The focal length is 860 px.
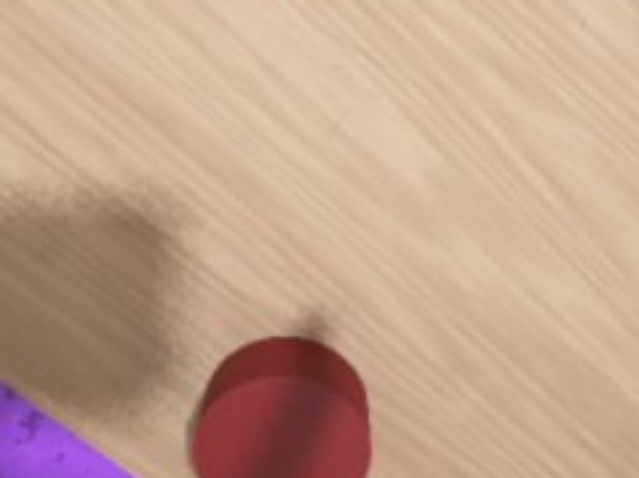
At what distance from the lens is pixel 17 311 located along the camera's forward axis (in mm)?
313

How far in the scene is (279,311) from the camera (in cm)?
31.2

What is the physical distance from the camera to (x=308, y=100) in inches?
11.08

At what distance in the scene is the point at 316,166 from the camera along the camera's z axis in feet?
0.95

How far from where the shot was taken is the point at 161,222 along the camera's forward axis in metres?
0.30

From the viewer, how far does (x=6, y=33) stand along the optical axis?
0.900ft

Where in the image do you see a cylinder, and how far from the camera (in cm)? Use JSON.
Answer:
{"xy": [284, 431], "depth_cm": 29.9}
